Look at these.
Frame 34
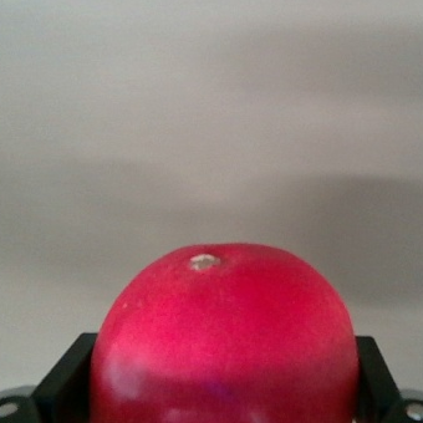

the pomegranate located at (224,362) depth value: 11.2 centimeters
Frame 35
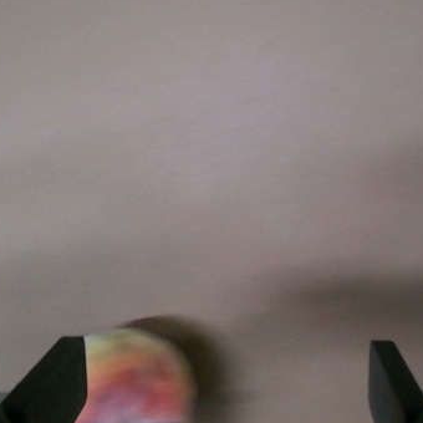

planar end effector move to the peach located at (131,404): 4.9 centimeters left / 5.2 centimeters down
